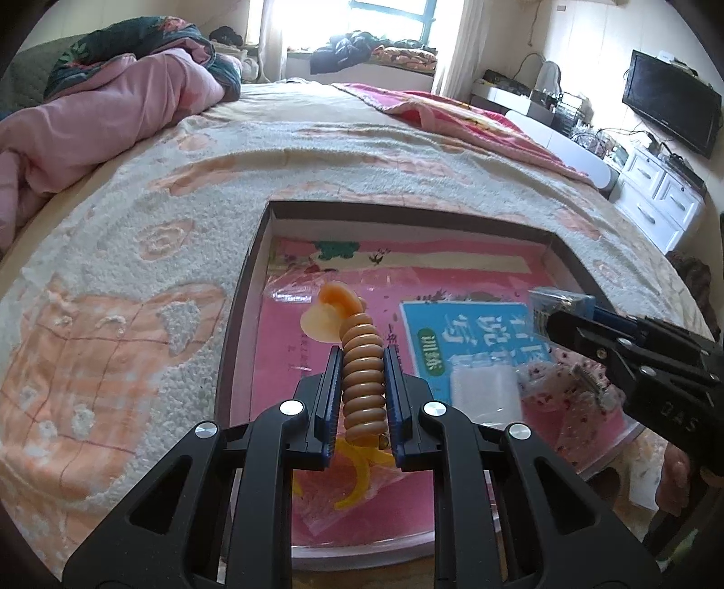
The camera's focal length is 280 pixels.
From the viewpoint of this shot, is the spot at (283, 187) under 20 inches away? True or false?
true
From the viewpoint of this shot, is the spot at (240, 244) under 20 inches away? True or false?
true
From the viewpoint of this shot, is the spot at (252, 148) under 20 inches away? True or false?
true
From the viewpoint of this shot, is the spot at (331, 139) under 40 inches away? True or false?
true
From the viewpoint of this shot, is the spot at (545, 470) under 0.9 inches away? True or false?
false
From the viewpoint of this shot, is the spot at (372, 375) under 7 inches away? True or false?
true
